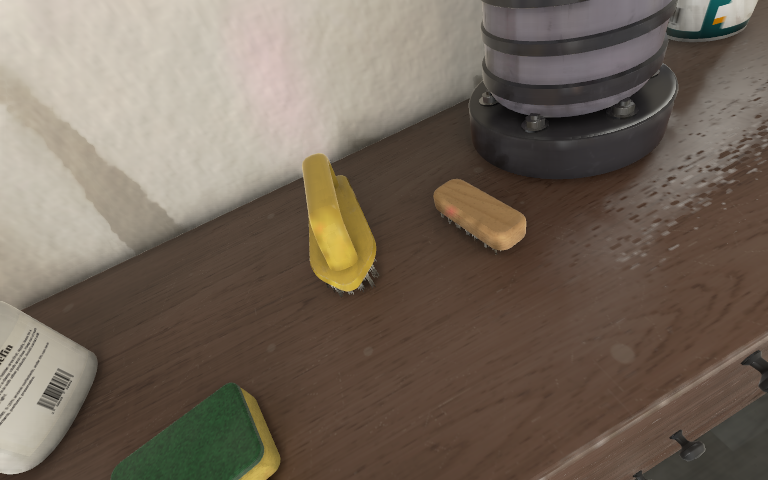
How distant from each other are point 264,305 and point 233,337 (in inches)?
1.55

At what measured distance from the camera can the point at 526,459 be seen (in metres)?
0.22

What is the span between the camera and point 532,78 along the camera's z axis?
1.093ft

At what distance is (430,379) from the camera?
10.46 inches

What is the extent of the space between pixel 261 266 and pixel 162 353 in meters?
0.12

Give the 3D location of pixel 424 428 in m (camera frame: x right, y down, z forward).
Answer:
(0.027, 0.126, 0.244)

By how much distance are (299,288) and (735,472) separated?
1031mm

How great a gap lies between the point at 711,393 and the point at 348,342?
1.332ft

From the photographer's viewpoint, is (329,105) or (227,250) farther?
(329,105)

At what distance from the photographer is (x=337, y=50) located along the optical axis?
1.406ft

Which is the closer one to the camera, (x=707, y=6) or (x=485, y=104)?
(x=485, y=104)

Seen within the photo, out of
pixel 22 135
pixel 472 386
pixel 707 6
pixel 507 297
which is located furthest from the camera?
pixel 707 6

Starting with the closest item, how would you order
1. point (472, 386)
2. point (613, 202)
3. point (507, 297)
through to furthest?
point (472, 386), point (507, 297), point (613, 202)

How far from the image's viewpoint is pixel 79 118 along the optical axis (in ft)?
1.22

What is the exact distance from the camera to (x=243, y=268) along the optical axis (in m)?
0.40

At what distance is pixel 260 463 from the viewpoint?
0.767ft

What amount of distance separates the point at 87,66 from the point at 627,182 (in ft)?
1.73

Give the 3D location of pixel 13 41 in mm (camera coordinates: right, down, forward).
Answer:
(-325, -174, 320)

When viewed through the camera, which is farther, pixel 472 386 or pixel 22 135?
pixel 22 135

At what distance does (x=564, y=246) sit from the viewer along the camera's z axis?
1.032 feet

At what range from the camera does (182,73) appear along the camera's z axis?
0.38m

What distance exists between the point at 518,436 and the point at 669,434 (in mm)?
414

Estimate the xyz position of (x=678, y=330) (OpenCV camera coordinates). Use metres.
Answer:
(0.198, 0.061, 0.245)
